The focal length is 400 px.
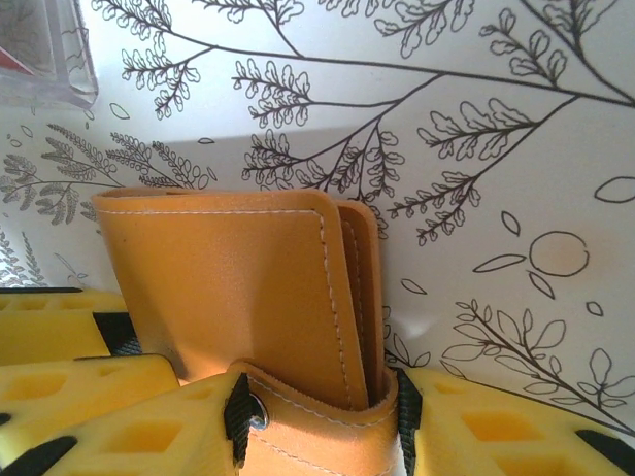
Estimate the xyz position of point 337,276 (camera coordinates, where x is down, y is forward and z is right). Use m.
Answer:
(0.007, 0.074, 0.004)

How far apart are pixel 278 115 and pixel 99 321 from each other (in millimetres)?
88

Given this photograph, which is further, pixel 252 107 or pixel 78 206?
pixel 78 206

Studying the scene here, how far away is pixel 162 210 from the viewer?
0.09 m

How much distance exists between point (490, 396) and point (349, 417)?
2.8 cm

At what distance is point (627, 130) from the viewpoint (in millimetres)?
58

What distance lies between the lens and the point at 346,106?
0.08 meters

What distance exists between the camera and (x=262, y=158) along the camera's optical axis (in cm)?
9.0

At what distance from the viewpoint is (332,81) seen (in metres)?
0.08

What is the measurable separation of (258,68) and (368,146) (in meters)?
0.03

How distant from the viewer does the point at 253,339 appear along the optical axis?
0.297 feet

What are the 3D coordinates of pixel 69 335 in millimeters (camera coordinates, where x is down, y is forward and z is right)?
(29, 121, -75)

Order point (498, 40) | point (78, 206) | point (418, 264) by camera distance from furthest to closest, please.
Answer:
point (78, 206) > point (418, 264) > point (498, 40)

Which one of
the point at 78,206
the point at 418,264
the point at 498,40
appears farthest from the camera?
the point at 78,206

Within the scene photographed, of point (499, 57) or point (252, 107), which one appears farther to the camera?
point (252, 107)

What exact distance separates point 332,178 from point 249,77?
0.03 metres

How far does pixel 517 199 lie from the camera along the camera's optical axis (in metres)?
0.07

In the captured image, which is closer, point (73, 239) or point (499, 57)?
point (499, 57)

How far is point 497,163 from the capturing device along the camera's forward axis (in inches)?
2.68

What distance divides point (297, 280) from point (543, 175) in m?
0.05

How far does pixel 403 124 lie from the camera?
0.239 feet

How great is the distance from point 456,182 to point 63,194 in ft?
0.41

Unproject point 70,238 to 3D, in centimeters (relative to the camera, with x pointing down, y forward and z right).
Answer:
(0.0, 14.3, -8.8)
